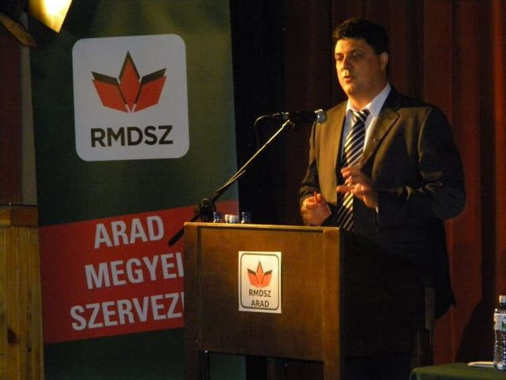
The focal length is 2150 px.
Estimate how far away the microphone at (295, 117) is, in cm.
745.0
